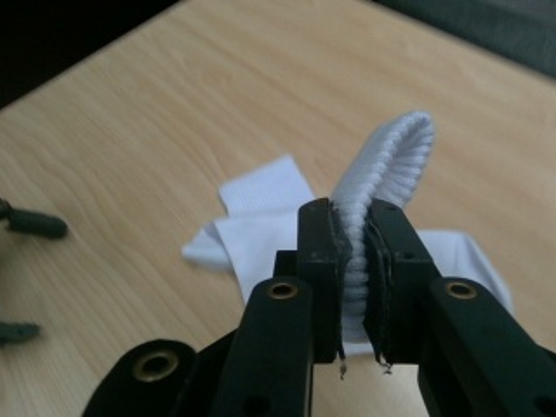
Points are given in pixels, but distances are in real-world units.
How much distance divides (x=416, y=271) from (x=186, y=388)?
46mm

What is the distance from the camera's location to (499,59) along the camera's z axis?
358mm

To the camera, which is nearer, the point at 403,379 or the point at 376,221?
the point at 376,221

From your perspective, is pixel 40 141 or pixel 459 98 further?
pixel 40 141

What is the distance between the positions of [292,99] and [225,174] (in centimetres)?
10.6

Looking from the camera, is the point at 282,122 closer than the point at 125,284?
No

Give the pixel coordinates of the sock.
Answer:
[386, 164]

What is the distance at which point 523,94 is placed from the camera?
0.331 metres

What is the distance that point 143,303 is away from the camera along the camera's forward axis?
29.8 cm

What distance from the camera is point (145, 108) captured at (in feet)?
1.359

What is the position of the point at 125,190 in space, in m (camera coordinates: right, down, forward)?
(-0.138, -0.017, 0.360)

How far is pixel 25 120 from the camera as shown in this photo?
0.440m

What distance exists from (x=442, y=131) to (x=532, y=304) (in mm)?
163

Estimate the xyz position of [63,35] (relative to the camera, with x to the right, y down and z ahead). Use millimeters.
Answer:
(-377, -307, 703)

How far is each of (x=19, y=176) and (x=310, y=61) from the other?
315 millimetres

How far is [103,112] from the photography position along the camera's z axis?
0.424 meters

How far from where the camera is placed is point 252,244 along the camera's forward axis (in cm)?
27.4

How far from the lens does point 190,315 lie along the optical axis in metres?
0.285
